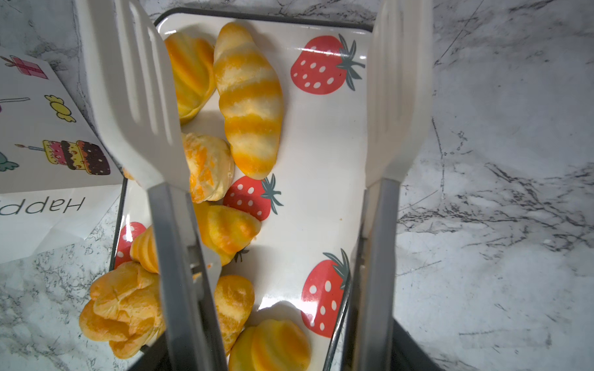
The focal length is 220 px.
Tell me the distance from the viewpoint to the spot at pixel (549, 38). Close to 163 millimetres.
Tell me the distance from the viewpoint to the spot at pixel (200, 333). Close to 60 millimetres.
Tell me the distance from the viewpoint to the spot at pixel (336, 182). Close to 202 millimetres.
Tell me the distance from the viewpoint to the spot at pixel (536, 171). Close to 170 millimetres.
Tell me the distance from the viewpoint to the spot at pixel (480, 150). Close to 177 millimetres.
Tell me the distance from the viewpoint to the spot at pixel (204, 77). Close to 207 millimetres.
